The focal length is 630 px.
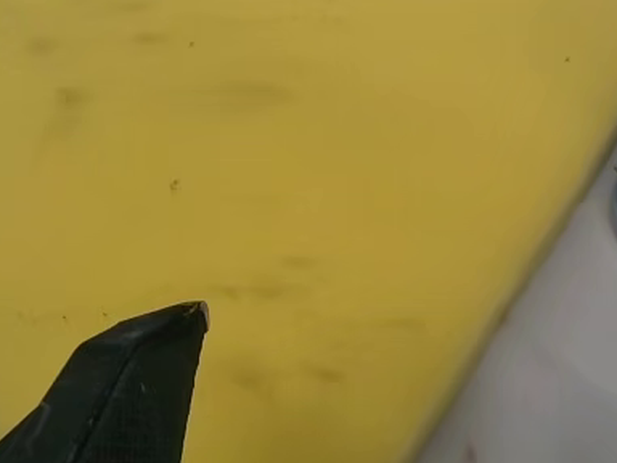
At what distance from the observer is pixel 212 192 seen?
16.2 centimetres

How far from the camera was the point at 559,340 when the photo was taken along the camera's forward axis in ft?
0.506

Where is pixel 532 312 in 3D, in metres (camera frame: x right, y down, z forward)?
(0.057, 0.021, 0.154)

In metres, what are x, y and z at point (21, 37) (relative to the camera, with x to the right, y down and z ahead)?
(-0.078, -0.053, 0.180)

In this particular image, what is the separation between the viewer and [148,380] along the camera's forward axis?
0.266ft

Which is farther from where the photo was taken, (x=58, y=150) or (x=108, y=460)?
(x=58, y=150)

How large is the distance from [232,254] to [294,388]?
1.42 inches

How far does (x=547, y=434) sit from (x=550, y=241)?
0.050 meters

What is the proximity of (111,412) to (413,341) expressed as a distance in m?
0.091

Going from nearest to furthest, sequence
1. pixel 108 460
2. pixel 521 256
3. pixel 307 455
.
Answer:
pixel 108 460, pixel 307 455, pixel 521 256

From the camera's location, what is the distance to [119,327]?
0.086m

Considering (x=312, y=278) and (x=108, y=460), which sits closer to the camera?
(x=108, y=460)

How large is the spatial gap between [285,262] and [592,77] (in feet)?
0.361

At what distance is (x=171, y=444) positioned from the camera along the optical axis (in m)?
0.088

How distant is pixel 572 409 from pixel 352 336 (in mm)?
58

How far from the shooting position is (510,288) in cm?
15.5

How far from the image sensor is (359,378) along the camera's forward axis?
0.144m

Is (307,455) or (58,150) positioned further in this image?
(58,150)

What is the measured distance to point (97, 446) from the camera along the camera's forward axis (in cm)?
6.6

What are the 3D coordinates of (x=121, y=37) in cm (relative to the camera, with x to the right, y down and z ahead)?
(-5.1, -5.4, 18.1)

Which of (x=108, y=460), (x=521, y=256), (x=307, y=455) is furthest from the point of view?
(x=521, y=256)

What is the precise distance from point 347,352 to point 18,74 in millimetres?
115

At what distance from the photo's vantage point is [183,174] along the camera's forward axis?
16.4 cm
